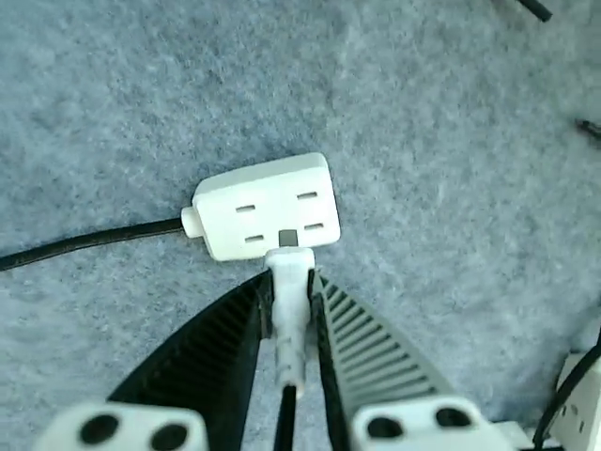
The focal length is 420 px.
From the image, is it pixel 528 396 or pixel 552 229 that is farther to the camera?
pixel 528 396

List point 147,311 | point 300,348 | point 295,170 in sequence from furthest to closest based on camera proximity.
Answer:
point 147,311, point 295,170, point 300,348

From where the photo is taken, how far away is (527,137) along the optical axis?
0.17 metres

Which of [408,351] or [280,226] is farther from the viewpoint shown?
[280,226]

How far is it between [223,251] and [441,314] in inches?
4.34

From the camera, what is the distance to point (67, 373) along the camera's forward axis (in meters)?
0.19

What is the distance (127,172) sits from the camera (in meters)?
0.16

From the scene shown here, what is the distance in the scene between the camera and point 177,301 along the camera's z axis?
179 mm

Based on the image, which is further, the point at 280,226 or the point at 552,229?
the point at 552,229

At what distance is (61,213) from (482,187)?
0.17 meters

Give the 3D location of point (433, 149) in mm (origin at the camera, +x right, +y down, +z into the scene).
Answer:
(53, -30, 169)

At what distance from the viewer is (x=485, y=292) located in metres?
0.20

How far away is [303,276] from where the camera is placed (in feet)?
0.43

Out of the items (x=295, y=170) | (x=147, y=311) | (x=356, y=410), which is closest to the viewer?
(x=356, y=410)

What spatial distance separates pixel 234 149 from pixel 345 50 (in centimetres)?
5.3

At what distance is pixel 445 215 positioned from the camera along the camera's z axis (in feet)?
0.59

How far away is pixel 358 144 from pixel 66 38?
10.5 centimetres

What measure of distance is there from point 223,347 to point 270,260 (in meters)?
0.04

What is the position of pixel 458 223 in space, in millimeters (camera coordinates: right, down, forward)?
(68, -1, 184)

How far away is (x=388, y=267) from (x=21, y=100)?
152 mm

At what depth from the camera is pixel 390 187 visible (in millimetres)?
172

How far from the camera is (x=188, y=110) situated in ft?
0.49

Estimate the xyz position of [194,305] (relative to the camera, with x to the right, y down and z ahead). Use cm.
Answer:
(-4.5, 3.4, 18.2)
